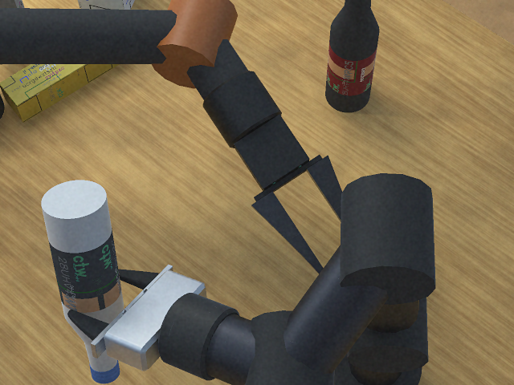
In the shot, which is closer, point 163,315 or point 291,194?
point 163,315

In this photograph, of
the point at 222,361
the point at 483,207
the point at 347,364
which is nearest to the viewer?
the point at 222,361

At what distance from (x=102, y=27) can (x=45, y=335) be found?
1.222 feet

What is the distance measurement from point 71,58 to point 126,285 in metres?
0.293

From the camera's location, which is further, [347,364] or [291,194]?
[291,194]

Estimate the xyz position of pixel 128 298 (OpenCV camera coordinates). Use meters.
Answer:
(-0.154, 0.128, 1.201)

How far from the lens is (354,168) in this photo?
1284 millimetres

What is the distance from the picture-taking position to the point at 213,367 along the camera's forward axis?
896 mm

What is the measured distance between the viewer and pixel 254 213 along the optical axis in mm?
1255

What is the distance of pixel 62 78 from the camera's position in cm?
131.1

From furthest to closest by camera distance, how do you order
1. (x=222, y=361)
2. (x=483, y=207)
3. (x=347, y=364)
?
(x=483, y=207) → (x=347, y=364) → (x=222, y=361)

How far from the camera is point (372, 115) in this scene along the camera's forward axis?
4.344ft

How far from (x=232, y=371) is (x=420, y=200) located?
8.91 inches

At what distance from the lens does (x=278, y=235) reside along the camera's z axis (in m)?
1.239

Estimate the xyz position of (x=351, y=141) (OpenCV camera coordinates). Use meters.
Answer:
(0.123, -0.067, 1.305)

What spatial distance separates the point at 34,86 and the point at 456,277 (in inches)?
23.35

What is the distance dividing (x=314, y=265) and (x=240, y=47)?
0.413m

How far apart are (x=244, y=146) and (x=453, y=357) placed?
34.8cm

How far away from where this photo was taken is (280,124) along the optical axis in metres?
1.098

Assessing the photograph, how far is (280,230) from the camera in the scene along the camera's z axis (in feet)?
3.597

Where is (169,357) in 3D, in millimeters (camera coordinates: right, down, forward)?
(-80, 151, 914)

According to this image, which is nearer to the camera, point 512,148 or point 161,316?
point 161,316

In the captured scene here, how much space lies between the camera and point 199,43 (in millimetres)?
1087
